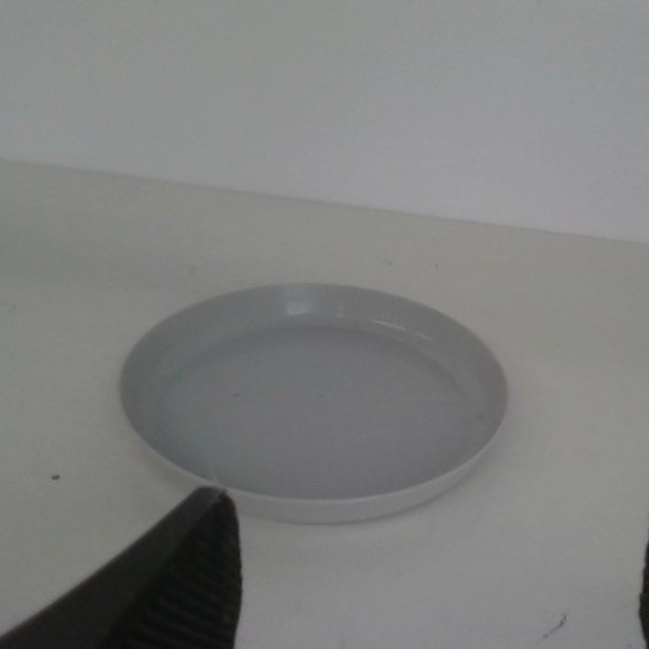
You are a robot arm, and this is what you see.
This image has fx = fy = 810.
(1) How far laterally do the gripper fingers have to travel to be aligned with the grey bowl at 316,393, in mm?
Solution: 54 mm left
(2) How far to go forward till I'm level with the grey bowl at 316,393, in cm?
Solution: around 28 cm
